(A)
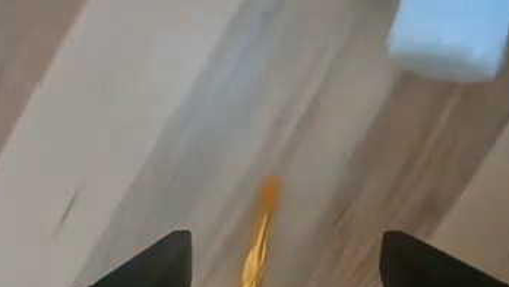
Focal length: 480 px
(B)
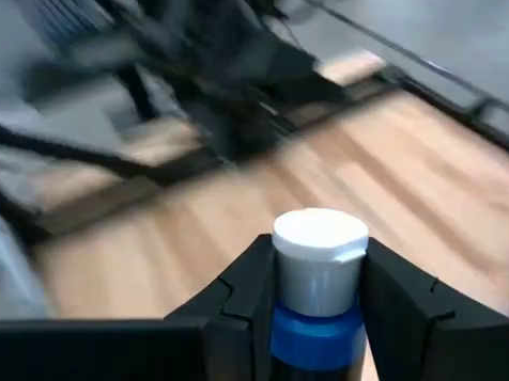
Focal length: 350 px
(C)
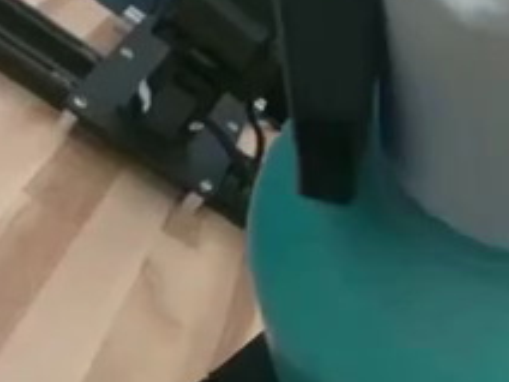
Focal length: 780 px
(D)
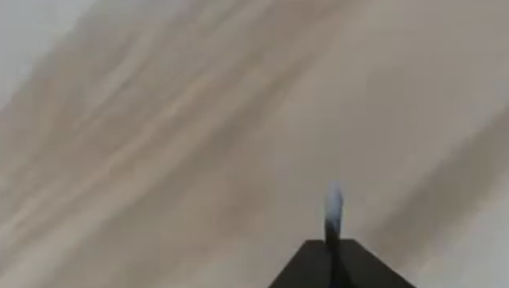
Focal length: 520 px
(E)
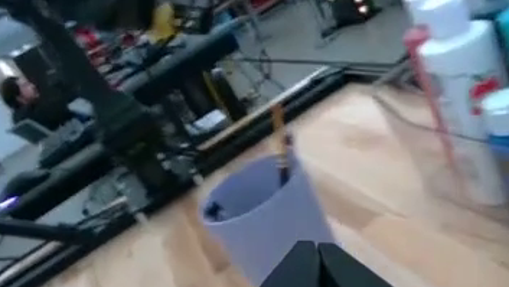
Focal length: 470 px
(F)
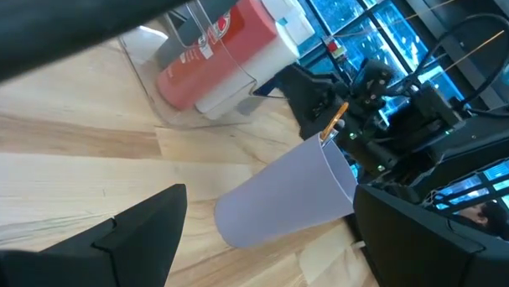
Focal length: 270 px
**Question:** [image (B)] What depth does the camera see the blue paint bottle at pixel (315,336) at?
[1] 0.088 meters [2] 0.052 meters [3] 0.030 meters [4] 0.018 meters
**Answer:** [1]

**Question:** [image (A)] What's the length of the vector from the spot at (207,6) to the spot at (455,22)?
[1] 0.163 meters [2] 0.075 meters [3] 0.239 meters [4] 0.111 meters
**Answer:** [2]

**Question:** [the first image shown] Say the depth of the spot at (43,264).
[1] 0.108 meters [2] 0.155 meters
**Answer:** [2]

